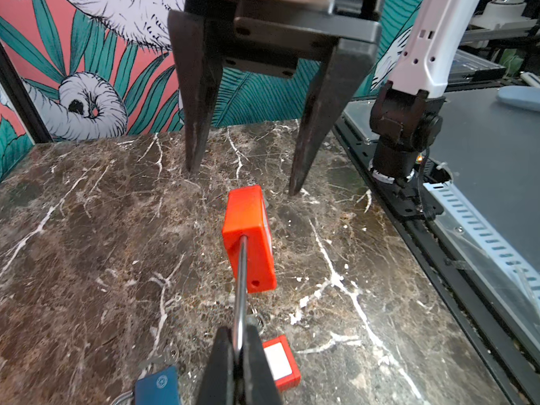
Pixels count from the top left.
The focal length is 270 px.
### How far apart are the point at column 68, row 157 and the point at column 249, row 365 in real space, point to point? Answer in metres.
about 0.662 m

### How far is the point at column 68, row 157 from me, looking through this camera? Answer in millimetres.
about 545 mm

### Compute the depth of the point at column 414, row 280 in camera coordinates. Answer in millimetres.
about 364 mm

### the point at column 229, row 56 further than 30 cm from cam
no

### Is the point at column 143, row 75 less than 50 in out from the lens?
yes

